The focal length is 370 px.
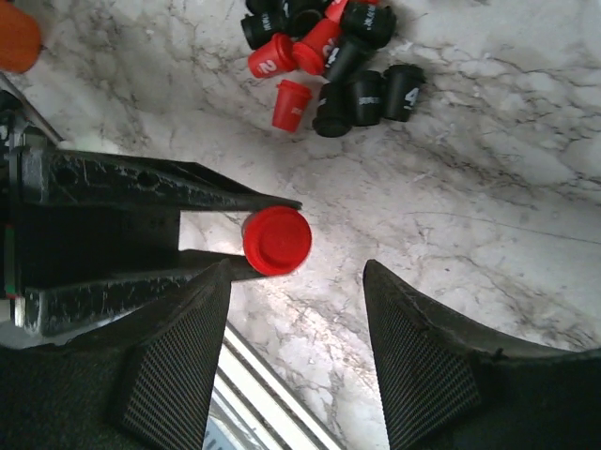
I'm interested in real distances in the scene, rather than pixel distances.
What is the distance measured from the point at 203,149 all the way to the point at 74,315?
277mm

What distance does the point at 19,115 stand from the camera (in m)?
0.500

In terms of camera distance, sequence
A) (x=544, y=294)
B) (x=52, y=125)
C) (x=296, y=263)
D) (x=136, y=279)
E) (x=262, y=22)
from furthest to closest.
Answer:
1. (x=52, y=125)
2. (x=262, y=22)
3. (x=544, y=294)
4. (x=296, y=263)
5. (x=136, y=279)

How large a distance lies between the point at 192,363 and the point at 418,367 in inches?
2.29

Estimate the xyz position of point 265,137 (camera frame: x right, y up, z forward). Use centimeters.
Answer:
(-3.8, 9.2, 37.8)

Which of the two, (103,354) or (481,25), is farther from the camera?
(481,25)

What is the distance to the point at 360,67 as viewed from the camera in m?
0.341

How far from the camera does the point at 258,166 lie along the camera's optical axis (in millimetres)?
379

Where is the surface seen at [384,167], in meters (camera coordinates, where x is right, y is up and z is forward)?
(0.075, 0.055, 0.337)

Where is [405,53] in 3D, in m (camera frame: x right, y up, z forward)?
(0.093, 0.158, 0.333)

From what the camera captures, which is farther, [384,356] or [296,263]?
[296,263]

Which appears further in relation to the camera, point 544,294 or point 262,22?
point 262,22

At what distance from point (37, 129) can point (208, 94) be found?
27.0 cm

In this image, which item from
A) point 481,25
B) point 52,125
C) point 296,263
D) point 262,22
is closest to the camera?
point 296,263

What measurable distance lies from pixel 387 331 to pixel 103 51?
1.673 ft

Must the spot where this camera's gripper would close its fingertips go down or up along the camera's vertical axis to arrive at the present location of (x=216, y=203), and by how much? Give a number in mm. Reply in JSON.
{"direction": "up", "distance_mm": 29}

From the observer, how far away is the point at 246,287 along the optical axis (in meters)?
0.381

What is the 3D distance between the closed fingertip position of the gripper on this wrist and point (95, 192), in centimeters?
8.7

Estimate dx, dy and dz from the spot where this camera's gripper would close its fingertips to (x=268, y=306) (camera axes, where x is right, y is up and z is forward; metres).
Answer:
(-0.029, -0.062, 0.222)

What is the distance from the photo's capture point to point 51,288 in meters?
0.148

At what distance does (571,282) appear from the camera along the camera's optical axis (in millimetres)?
285

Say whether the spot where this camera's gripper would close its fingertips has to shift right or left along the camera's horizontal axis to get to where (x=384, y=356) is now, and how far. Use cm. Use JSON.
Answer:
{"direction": "right", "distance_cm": 3.0}

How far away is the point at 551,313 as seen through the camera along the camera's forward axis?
28.9 cm

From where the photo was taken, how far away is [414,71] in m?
0.302

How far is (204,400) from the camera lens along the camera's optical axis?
0.360 feet

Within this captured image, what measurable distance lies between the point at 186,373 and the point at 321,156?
0.288 meters

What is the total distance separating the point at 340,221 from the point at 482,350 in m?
0.286
